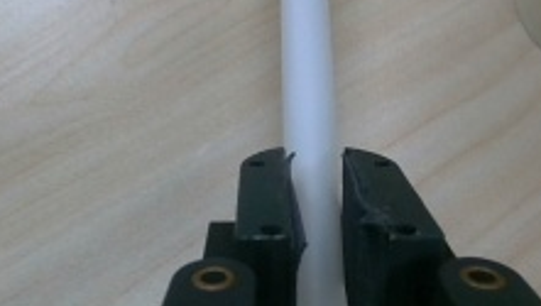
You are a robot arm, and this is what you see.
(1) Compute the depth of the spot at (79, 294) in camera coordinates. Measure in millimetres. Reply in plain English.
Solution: The camera sees the spot at (79, 294) at a depth of 118 mm.
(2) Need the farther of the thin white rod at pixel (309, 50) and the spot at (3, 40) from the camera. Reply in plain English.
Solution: Ranking the thin white rod at pixel (309, 50) and the spot at (3, 40) by depth, the farther comes out as the spot at (3, 40).
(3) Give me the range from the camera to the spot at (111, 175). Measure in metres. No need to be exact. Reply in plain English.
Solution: The z-distance from the camera to the spot at (111, 175) is 0.13 m.
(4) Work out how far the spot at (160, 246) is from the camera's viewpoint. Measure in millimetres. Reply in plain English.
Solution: The spot at (160, 246) lies at roughly 123 mm from the camera.
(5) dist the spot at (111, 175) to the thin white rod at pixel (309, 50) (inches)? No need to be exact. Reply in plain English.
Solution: The thin white rod at pixel (309, 50) lies at a distance from the spot at (111, 175) of about 2 in.
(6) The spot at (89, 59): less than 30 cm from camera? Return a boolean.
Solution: true
